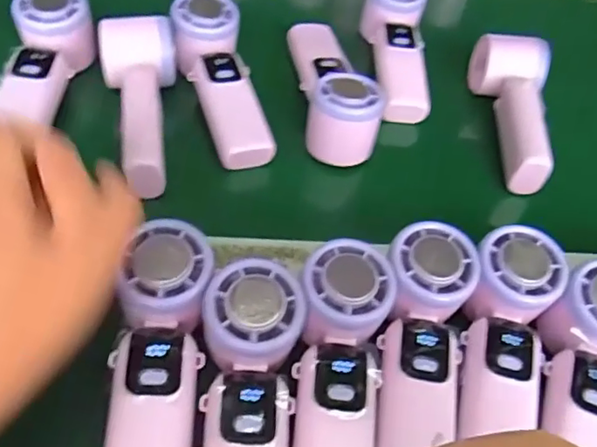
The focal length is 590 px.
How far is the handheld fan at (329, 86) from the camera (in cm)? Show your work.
Endpoints: (326, 24), (352, 166)
Actual size ≈ 12.3 cm
Size in pixels = √((352 − 326)² + (166 − 24)²) = 144 px
Distance = focal length × actual size ÷ size in pixels = 590 × 12.3 ÷ 144 = 50.4 cm
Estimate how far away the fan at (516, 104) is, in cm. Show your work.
Endpoints: (509, 34), (513, 193)
Actual size ≈ 13.8 cm
Size in pixels = √((513 − 509)² + (193 − 34)²) = 159 px
Distance = focal length × actual size ÷ size in pixels = 590 × 13.8 ÷ 159 = 51.2 cm
